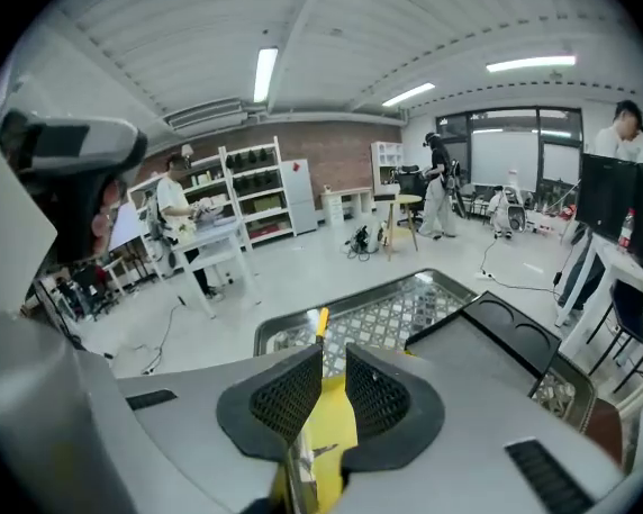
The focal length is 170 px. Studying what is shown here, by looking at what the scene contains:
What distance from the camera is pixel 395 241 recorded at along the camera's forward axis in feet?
8.075

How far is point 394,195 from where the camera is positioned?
172.0cm

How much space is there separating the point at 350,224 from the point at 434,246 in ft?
6.507

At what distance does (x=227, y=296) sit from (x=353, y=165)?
4.070 m

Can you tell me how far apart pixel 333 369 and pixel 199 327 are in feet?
5.594

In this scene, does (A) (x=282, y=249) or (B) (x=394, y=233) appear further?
(A) (x=282, y=249)

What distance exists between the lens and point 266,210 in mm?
3341

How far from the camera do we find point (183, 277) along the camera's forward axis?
2.607 meters

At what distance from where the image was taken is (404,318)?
1.272ft

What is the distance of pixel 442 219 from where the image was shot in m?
2.257

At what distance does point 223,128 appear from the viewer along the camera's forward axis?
2.759 m

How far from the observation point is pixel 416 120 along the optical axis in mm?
3540

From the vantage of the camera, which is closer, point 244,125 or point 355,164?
point 244,125

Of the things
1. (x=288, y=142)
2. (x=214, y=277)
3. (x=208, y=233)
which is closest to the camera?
(x=208, y=233)

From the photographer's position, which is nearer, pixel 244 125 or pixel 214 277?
pixel 214 277

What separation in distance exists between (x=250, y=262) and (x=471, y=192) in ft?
16.104

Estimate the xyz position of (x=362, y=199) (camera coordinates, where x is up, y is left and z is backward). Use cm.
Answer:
(149.0, -104.7, -417.7)

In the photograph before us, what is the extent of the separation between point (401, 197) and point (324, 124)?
10.138 ft

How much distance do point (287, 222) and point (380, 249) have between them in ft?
6.975

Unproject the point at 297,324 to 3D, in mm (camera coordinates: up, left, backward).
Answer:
(-183, 67, -440)

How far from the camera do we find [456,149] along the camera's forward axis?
10.056 ft

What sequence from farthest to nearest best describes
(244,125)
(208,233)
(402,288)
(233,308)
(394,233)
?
(244,125), (394,233), (233,308), (208,233), (402,288)

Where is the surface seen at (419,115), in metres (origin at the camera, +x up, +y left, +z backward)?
(3.878, -2.579, -3.371)
